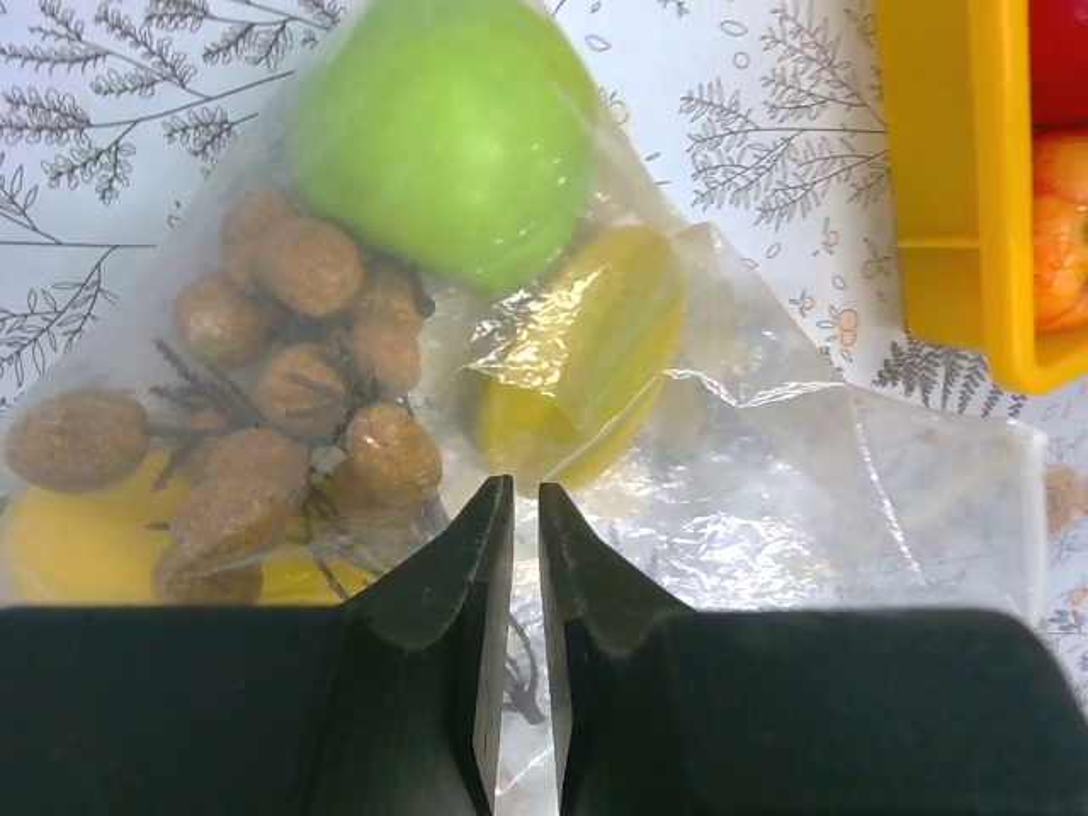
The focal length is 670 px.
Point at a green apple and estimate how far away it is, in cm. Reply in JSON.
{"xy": [444, 128], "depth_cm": 14.8}
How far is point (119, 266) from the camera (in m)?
0.196
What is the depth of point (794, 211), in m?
0.270
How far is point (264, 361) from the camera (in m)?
0.160
